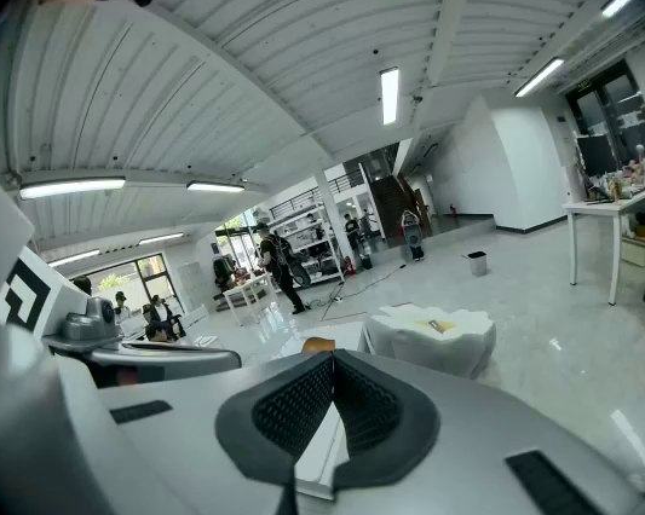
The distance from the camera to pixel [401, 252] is 4070 mm.
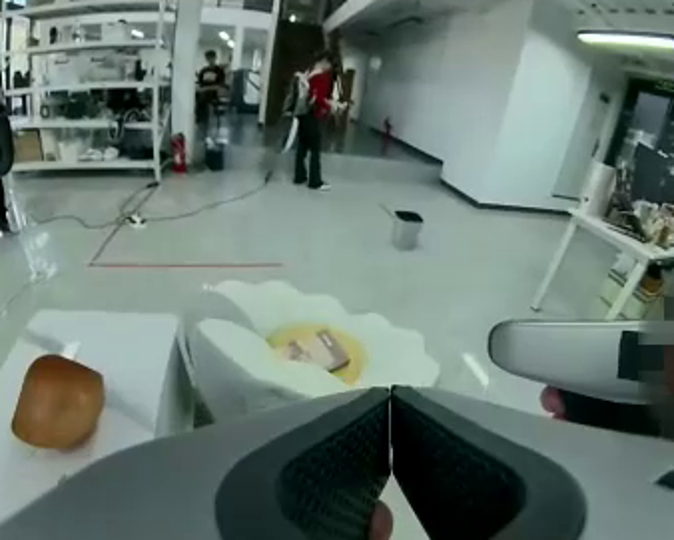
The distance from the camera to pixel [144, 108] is 2801 mm.
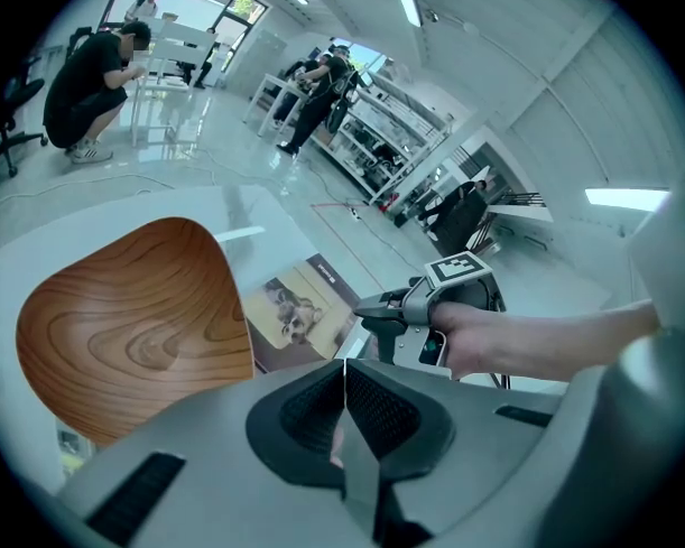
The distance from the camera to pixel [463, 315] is 134 mm.
